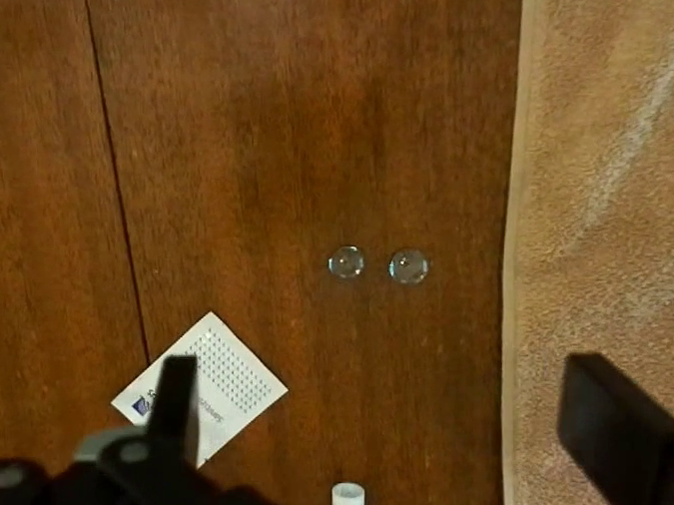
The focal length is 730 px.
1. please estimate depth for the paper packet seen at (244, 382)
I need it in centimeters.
It's roughly 40.8 centimeters from the lens.
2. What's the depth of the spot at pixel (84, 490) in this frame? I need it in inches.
4.3 inches, roughly.
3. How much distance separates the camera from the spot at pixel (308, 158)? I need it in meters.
It's 0.391 meters away.
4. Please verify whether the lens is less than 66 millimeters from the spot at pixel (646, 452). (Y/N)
N
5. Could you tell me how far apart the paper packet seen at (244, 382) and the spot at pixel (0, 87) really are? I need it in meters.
Around 0.205 meters, point to point.
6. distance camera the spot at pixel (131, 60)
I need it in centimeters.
37.2 centimeters or so.
